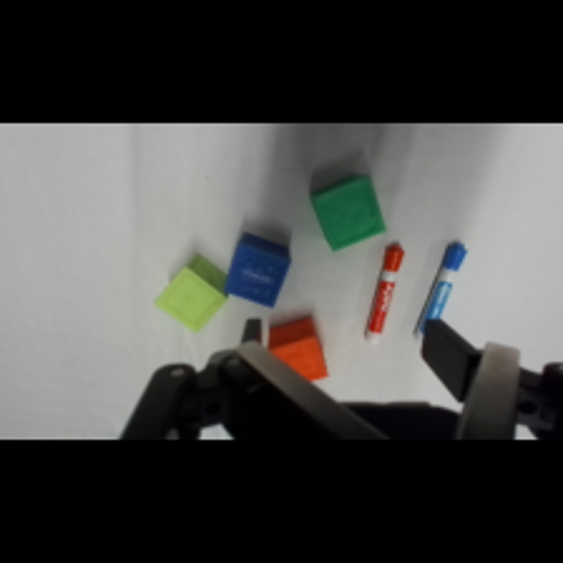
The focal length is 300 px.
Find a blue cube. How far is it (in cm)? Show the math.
Pixel: (260, 267)
Edges: (232, 261), (282, 278)
Apparent span = sqrt((282 - 232)^2 + (278 - 261)^2) = 53 px
Real span: about 5.4 cm
Depth = focal length * real span / apparent span = 300 * 5.4 / 53 = 30.6 cm
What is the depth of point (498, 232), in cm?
35.4
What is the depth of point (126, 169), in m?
0.325
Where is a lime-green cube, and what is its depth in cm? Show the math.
Pixel: (197, 295)
Edges: (176, 276), (214, 310)
Apparent span = sqrt((214 - 176)^2 + (310 - 276)^2) = 51 px
Real span: about 5.2 cm
Depth = focal length * real span / apparent span = 300 * 5.2 / 51 = 30.6 cm
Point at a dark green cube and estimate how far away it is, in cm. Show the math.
Pixel: (348, 212)
Edges: (338, 184), (361, 240)
Apparent span = sqrt((361 - 338)^2 + (240 - 184)^2) = 61 px
Real span: about 5.8 cm
Depth = focal length * real span / apparent span = 300 * 5.8 / 61 = 28.5 cm
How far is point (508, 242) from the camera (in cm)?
35.8
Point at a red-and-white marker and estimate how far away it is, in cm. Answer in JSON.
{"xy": [393, 260], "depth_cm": 35.0}
